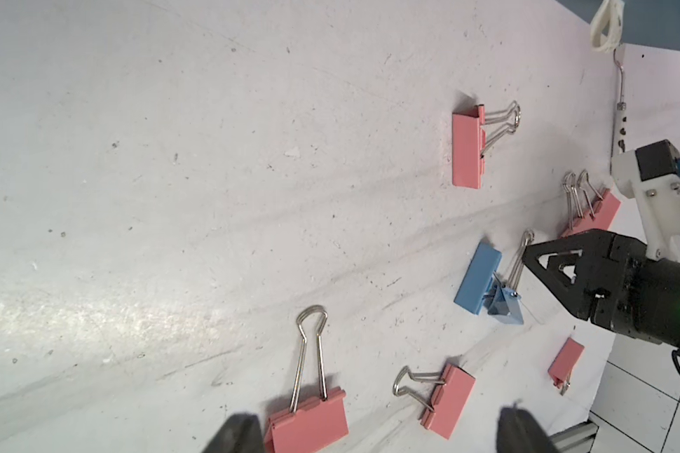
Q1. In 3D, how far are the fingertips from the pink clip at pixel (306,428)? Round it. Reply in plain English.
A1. The distance separating the pink clip at pixel (306,428) from the fingertips is 8 in.

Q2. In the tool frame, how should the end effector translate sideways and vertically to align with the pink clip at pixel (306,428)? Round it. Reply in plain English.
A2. The alignment correction needed for the pink clip at pixel (306,428) in the gripper's own frame is 1 in to the left and 7 in down.

